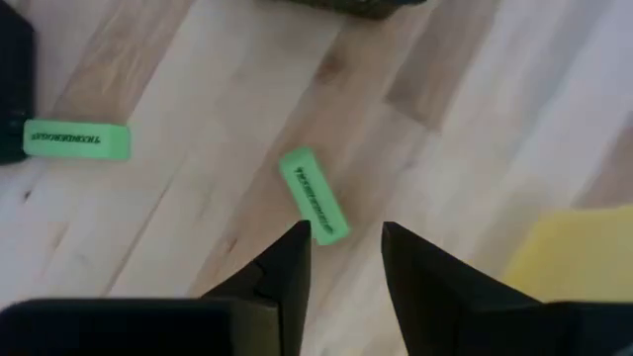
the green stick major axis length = 2 inches
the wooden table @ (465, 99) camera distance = 8 inches
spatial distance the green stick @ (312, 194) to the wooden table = 4 inches
